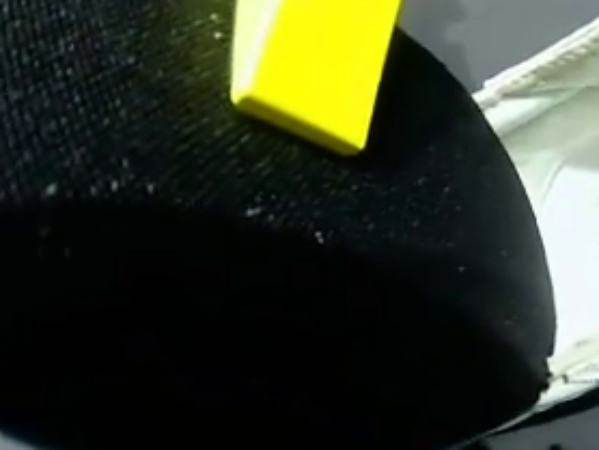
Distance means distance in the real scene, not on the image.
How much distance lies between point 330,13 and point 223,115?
19 millimetres

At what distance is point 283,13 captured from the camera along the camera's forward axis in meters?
0.05

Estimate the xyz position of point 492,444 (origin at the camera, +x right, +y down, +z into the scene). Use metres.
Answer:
(0.070, 0.085, 0.150)

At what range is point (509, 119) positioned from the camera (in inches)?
4.57

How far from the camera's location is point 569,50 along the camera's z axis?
0.10 meters

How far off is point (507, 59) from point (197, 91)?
25.1cm

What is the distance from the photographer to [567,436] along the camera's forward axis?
0.459 ft

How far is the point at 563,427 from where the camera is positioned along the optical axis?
14.2cm

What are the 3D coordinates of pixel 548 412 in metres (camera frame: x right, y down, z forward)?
(0.093, 0.074, 0.147)

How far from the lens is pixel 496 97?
0.376ft

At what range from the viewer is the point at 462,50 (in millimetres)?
258

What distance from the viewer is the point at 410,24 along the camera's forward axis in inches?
11.22

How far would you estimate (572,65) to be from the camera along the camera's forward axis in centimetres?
9.8

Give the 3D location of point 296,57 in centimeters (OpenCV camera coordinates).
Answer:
(-0.1, -2.0, 5.3)
